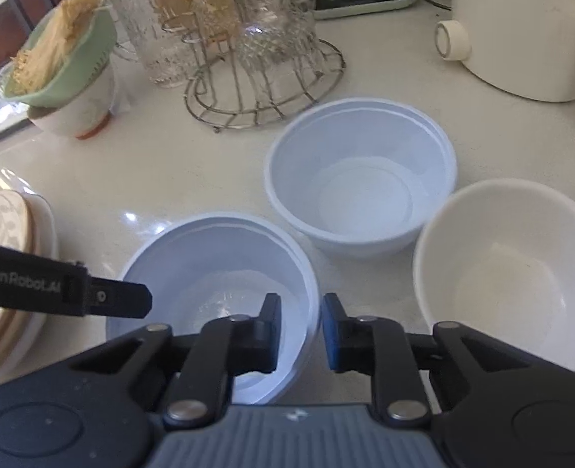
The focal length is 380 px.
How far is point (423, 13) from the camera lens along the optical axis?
392mm

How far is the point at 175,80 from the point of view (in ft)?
1.292

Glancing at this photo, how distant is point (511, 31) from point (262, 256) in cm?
26.8

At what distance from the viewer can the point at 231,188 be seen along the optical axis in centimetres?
29.2

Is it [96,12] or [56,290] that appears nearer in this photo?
[56,290]

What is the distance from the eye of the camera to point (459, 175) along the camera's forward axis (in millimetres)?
252

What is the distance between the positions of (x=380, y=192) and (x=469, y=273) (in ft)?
0.282

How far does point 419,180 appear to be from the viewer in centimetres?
25.5

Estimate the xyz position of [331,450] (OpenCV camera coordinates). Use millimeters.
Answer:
(6, 32, 49)

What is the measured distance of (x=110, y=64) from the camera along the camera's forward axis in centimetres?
35.3

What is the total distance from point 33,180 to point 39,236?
174 millimetres

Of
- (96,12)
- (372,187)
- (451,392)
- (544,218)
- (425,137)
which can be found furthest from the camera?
(96,12)

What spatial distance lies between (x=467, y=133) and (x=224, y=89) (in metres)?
0.245

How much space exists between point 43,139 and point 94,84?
0.162m

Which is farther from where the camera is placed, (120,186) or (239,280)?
(120,186)

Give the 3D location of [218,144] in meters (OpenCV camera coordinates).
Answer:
(-0.063, -0.080, 0.324)

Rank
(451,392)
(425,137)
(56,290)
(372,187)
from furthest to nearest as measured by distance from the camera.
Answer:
(372,187) > (425,137) > (56,290) > (451,392)

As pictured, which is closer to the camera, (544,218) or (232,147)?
(544,218)

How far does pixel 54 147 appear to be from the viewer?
0.399 m

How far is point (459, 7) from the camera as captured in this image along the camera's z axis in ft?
0.888

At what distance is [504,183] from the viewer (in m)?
0.187

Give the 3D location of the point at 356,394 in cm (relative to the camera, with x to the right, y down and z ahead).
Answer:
(3.8, 9.0, 19.1)

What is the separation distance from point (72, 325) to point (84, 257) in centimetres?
6.3
